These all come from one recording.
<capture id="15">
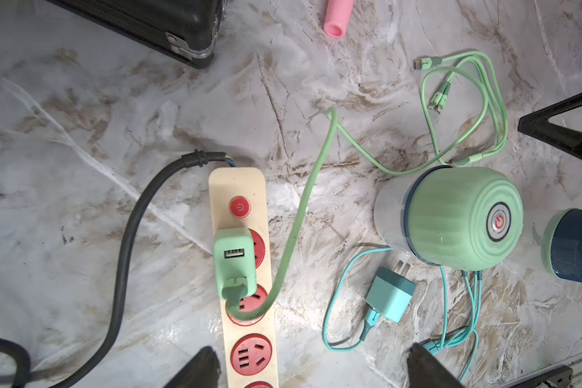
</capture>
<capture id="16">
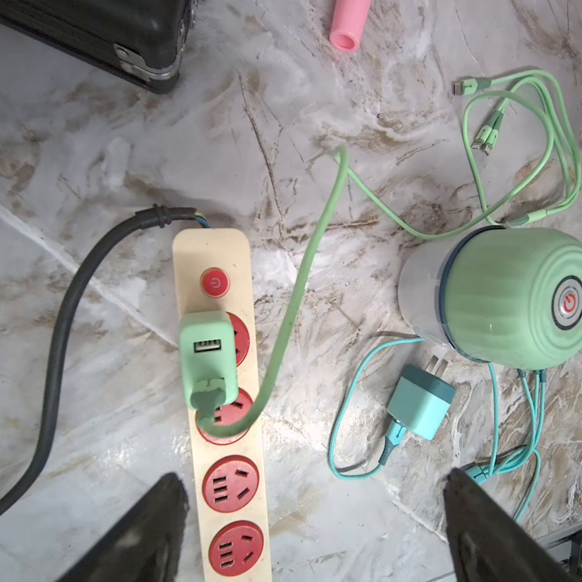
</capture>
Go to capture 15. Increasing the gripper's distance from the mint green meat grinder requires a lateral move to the left.
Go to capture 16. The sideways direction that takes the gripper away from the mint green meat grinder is left.
